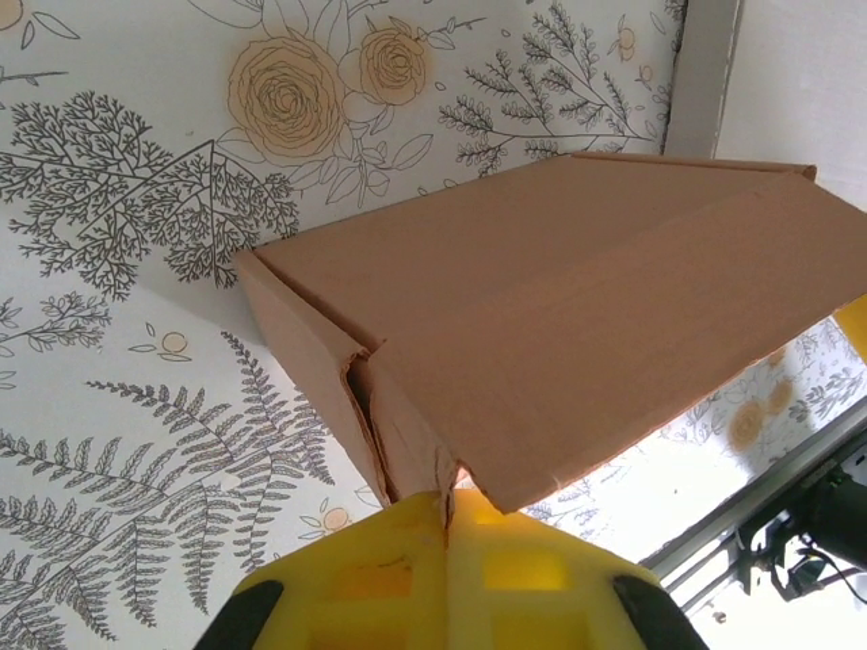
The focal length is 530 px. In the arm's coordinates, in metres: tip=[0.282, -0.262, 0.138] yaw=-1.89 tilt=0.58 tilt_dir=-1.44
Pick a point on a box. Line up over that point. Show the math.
Box: at (583, 312)
Going straight down, the gripper lands at: (384, 460)
Error right in the image ≈ 0.039 m
Error up in the image ≈ 0.032 m
Image right, in the arm's axes = (cos(yaw), sin(yaw)) = (cos(-1.89), sin(-1.89)) = (-0.314, -0.949)
Image up, in the arm's axes = (-sin(yaw), cos(yaw)) = (0.949, -0.314)
Move = error right · image right + error up · image up = 0.039 · (-0.314, -0.949) + 0.032 · (0.949, -0.314) = (0.018, -0.047) m
Target = tip + move = (0.282, -0.262) + (0.018, -0.047) = (0.300, -0.309) m
Length of the move = √(0.018² + (-0.047)²) = 0.050 m
Lined up before the move (within 0.02 m)? 0.050 ≥ 0.02, so no
